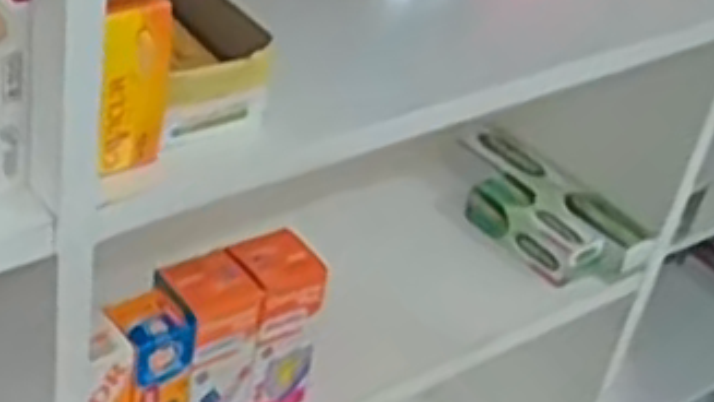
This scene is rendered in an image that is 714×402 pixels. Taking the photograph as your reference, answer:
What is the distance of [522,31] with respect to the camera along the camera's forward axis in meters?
0.920

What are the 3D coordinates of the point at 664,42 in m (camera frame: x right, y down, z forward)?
(0.207, -0.107, 0.867)

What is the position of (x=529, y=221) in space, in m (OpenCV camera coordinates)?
(0.125, 0.016, 0.918)

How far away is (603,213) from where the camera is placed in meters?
0.935

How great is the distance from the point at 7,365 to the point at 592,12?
469 mm

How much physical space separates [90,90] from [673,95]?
51.0 centimetres

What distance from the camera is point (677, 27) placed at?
0.855 metres

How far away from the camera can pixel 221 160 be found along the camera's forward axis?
61.0 cm

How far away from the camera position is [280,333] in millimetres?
716

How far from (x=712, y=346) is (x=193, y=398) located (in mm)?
1003

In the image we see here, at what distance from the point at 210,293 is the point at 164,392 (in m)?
0.061

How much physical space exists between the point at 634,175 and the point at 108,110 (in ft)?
1.672

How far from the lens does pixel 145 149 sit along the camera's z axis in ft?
1.842

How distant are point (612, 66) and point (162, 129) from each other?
435 mm

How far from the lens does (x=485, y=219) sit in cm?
93.6

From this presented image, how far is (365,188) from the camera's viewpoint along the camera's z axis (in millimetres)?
966

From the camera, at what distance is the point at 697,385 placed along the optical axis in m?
1.582

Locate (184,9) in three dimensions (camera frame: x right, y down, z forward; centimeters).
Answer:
(-8.8, -9.8, 62.6)
